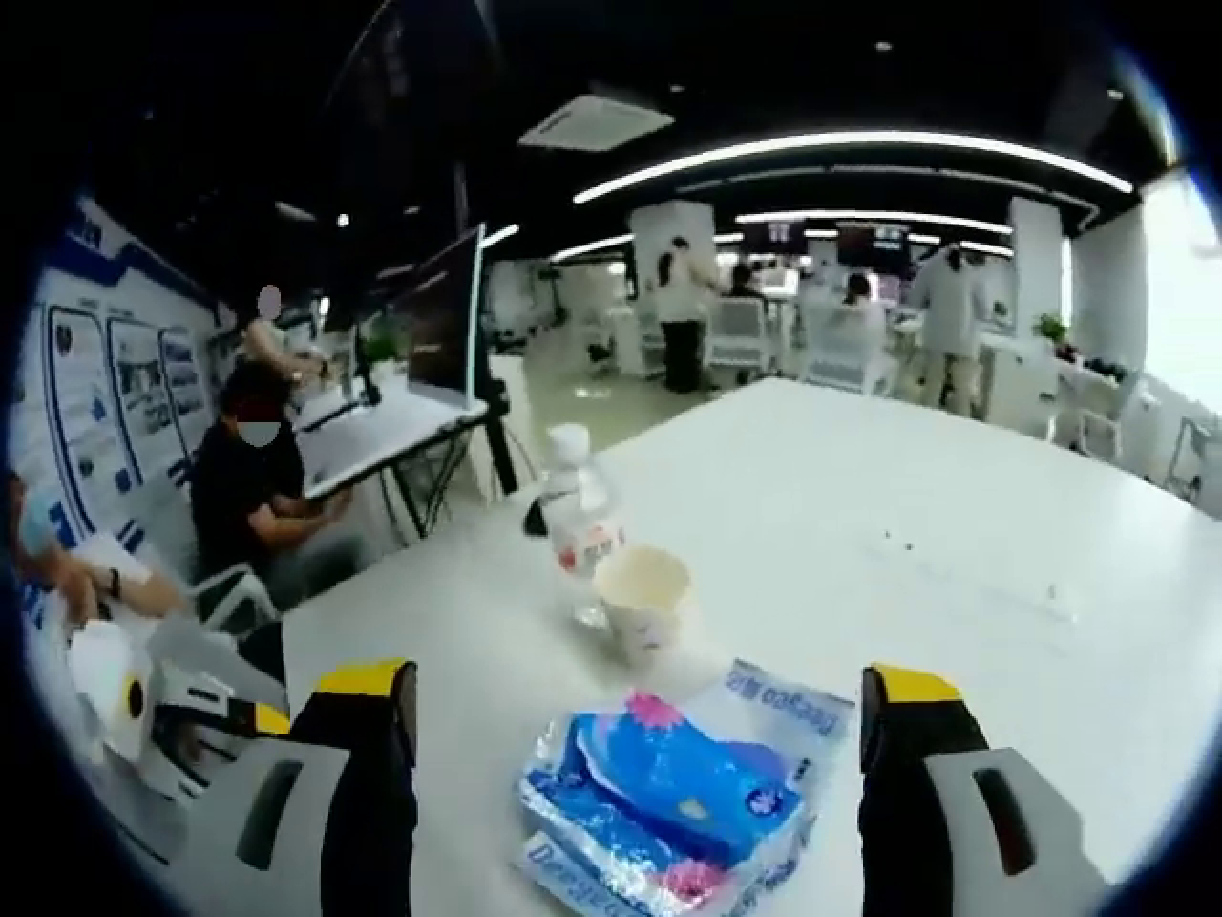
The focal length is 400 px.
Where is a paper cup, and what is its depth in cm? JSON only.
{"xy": [642, 583], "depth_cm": 29.0}
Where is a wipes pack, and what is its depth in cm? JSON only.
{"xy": [669, 810], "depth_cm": 15.2}
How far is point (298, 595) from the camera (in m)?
0.884
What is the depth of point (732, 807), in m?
0.153
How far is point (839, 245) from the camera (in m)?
2.529
